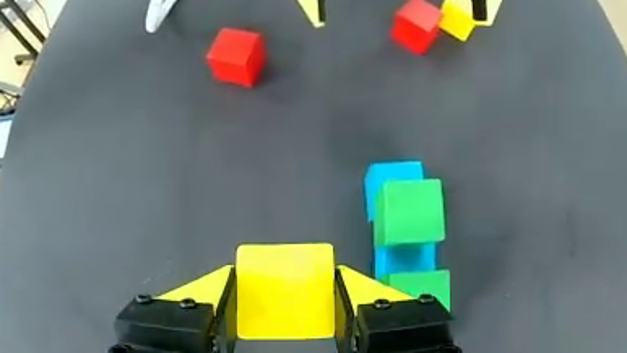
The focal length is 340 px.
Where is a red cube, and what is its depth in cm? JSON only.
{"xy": [234, 59], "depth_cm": 22.8}
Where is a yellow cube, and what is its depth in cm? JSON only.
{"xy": [285, 280], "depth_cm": 11.1}
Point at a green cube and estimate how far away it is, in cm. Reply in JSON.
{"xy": [408, 213], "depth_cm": 15.2}
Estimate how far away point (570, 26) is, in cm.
26.9
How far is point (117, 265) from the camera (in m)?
0.203
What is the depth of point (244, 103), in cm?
24.7
